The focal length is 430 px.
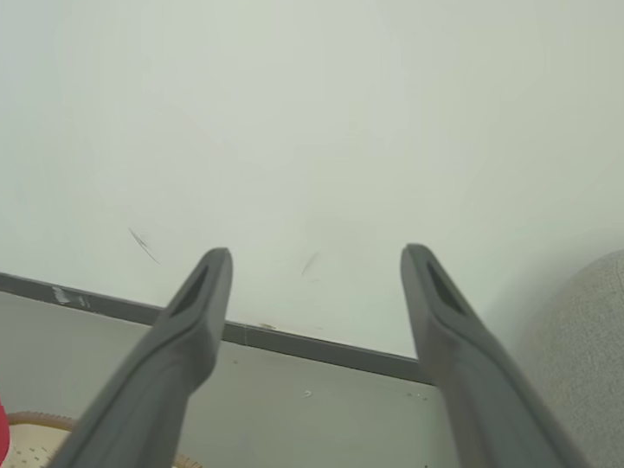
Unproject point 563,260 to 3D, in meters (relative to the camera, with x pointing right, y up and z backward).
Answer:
(0.265, -0.028, -0.453)

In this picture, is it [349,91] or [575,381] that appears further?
[349,91]

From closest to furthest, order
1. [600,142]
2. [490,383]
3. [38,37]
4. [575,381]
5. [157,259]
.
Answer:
[490,383]
[575,381]
[600,142]
[38,37]
[157,259]

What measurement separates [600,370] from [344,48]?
1.075 feet

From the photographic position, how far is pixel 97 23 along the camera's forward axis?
436 millimetres

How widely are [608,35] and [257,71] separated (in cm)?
29.7

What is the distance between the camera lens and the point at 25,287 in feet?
2.438

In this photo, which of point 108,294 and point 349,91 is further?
point 108,294

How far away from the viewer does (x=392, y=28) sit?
14.62 inches

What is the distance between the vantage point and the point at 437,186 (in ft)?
1.453

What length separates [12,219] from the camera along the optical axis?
65.3 centimetres

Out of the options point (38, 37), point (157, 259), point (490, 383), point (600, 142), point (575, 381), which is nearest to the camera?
point (490, 383)

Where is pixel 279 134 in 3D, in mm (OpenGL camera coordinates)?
(-33, 106, -456)

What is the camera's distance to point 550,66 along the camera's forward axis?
0.357 m

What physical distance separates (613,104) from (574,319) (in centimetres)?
18.2

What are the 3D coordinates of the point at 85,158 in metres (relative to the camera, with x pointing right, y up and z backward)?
(-0.294, 0.098, -0.545)

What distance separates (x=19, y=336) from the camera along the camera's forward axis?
2.229 ft

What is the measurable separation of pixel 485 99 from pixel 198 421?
51.8 centimetres

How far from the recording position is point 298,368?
0.642 meters

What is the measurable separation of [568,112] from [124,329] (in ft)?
2.232

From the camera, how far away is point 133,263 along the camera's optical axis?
0.639 metres

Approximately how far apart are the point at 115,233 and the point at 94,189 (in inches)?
2.81
